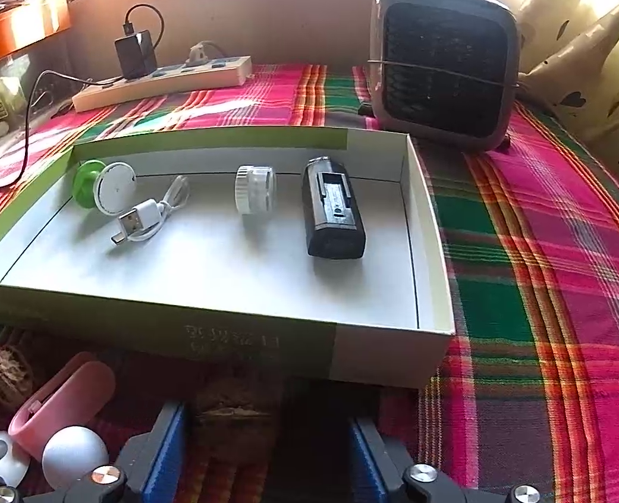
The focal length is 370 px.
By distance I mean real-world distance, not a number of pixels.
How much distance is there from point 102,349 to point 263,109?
27.8 centimetres

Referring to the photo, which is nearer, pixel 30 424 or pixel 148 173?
pixel 30 424

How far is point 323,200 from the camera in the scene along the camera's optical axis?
0.177 meters

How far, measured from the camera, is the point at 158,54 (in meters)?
0.542

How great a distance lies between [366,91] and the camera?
0.398 metres

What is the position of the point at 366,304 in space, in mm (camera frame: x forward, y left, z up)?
(157, -25, -22)

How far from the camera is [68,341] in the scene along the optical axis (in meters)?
0.141

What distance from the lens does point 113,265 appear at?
0.177 meters

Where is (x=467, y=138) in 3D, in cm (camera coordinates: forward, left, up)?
(26.6, -12.7, 9.3)

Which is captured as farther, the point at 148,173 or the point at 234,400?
the point at 148,173

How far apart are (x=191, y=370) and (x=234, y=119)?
0.839 feet

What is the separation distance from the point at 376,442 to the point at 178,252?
13.8 cm

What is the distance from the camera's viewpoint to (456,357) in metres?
0.139

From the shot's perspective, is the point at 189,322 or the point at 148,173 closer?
the point at 189,322

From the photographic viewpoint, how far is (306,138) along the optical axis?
219 mm

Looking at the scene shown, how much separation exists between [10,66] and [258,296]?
606 millimetres

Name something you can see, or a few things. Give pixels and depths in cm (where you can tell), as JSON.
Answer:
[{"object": "USB cable", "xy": [143, 216]}, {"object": "shallow open box", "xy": [202, 323], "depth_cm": 11.1}, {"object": "green spool", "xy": [96, 184], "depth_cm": 18.9}, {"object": "plaid-covered table", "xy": [559, 282], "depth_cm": 17.2}, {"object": "walnut", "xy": [236, 406], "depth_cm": 10.0}, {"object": "black battery pack", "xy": [334, 210], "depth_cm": 17.3}]

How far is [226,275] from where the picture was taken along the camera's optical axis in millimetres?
170
